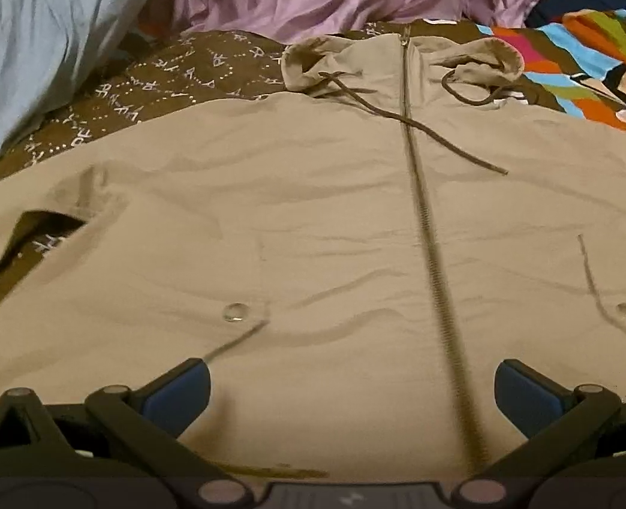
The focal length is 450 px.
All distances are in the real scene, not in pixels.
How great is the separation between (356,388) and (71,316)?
0.600 feet

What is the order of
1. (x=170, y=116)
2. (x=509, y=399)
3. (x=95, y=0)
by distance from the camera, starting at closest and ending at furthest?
1. (x=509, y=399)
2. (x=170, y=116)
3. (x=95, y=0)

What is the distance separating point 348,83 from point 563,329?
34.9 cm

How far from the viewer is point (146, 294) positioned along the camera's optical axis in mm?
270

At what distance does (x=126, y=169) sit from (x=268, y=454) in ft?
1.008

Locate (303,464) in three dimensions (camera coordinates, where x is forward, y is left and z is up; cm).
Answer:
(17.7, 0.6, -9.0)

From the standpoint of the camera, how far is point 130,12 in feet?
2.279

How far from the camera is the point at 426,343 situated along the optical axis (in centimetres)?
22.5

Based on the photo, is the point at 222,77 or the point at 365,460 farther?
the point at 222,77

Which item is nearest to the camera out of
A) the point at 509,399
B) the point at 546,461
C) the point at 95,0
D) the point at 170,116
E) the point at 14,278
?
the point at 546,461

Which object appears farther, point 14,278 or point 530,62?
point 530,62

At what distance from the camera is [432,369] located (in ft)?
0.693

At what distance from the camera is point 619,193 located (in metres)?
0.322

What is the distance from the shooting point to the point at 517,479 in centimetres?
5.9

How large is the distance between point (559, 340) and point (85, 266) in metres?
0.310

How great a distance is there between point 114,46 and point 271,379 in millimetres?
746

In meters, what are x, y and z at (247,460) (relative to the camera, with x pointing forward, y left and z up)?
(0.181, 0.030, -0.090)

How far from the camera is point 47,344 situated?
23.3 cm

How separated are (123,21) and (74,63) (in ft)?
0.492

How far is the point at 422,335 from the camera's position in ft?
0.755

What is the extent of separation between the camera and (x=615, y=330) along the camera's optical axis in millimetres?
212

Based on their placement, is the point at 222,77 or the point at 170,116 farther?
the point at 222,77

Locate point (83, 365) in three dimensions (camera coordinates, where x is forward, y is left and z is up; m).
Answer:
(0.222, 0.131, -0.062)
